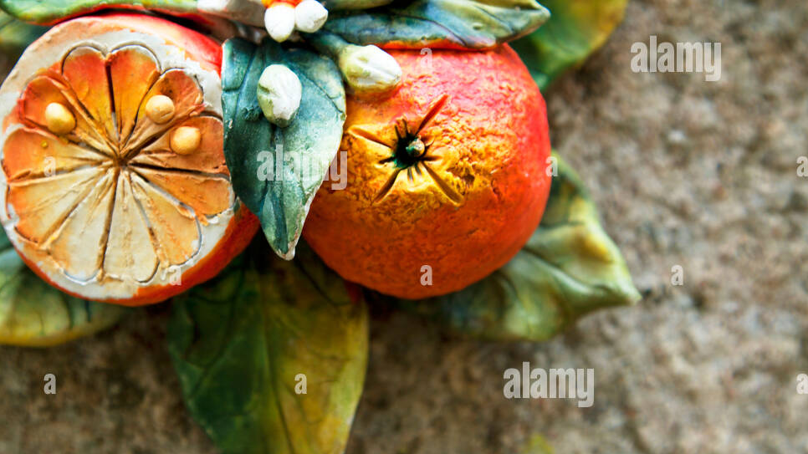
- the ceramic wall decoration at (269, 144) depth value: 25.5 cm
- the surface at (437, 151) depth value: 25.7 cm
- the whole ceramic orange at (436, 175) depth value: 25.6 cm
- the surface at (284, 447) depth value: 31.1 cm
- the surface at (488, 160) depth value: 26.0 cm
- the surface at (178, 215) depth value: 26.7 cm
